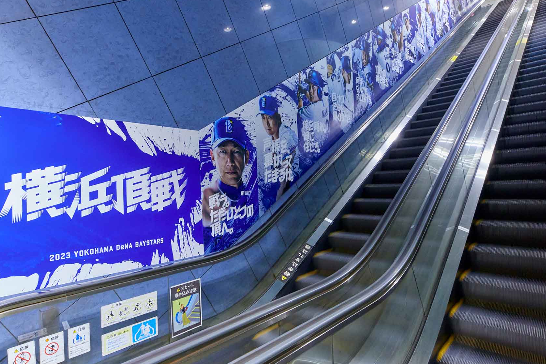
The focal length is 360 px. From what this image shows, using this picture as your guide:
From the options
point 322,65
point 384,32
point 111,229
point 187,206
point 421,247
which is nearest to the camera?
point 421,247

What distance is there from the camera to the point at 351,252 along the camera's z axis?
12.7 feet

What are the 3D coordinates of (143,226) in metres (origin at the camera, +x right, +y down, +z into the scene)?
(-1.20, 0.41, 3.28)

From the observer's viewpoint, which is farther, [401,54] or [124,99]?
[401,54]

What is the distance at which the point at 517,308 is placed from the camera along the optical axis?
7.46 feet

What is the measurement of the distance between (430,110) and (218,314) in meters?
5.12

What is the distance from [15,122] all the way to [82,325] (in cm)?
159

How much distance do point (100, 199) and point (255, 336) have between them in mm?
1854

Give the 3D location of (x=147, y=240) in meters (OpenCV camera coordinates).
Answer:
(-1.17, 0.55, 3.30)

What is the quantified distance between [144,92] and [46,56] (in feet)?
2.79

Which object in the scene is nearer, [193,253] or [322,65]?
[193,253]

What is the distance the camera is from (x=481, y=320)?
219 centimetres

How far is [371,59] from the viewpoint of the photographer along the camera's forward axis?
6.75 m

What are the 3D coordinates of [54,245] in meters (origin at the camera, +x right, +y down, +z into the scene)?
(-1.67, 0.48, 2.67)

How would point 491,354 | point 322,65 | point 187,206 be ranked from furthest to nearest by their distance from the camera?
1. point 322,65
2. point 187,206
3. point 491,354

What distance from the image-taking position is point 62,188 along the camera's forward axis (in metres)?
2.75

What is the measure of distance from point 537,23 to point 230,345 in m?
10.9

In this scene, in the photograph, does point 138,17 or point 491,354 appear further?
point 138,17

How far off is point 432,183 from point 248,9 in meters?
3.09

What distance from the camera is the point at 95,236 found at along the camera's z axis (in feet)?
9.61

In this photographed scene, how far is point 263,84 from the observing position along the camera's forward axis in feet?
15.2

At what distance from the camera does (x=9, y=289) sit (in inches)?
95.9

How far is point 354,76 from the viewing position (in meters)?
6.21
